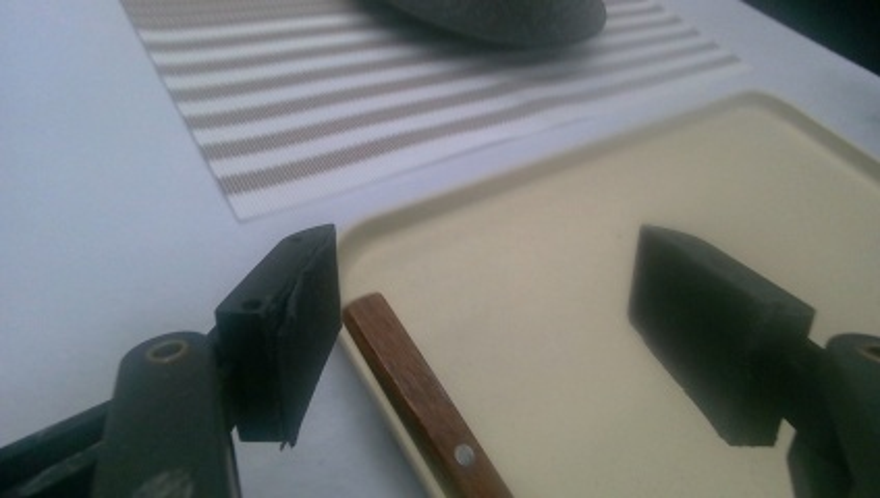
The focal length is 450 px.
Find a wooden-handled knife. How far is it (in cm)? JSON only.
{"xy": [420, 399], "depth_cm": 13.8}
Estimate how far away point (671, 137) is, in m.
0.290
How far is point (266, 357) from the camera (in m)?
0.069
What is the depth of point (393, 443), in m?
0.142
